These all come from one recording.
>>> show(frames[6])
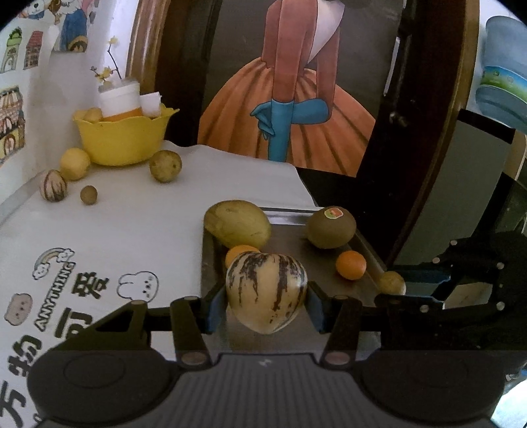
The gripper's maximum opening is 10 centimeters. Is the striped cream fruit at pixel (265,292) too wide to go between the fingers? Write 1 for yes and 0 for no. 0
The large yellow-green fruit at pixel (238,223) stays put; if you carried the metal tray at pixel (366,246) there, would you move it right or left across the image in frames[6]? Left
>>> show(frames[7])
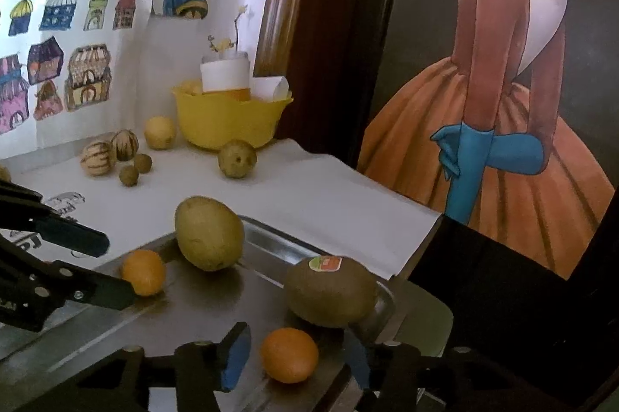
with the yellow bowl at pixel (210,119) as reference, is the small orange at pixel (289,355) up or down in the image Down
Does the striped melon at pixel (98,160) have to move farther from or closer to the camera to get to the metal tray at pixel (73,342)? Closer
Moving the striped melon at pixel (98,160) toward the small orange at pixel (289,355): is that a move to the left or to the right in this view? Right
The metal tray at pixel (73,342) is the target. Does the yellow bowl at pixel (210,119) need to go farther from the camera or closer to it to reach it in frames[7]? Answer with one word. Closer
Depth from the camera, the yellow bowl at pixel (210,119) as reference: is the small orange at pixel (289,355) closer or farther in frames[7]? Closer
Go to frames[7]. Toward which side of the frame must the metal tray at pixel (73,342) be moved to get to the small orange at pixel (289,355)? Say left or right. Right
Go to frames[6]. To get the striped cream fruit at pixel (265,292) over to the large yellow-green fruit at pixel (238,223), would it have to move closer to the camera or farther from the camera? Farther
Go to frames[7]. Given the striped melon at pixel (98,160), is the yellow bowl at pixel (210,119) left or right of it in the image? Right
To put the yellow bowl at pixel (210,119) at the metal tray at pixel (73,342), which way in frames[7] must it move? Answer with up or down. Down
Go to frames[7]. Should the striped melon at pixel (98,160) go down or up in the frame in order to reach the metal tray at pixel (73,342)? Down
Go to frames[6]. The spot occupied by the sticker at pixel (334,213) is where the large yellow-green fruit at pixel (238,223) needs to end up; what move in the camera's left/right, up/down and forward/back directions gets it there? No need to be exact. Right: 11 centimeters, up: 1 centimeter, forward: 4 centimeters
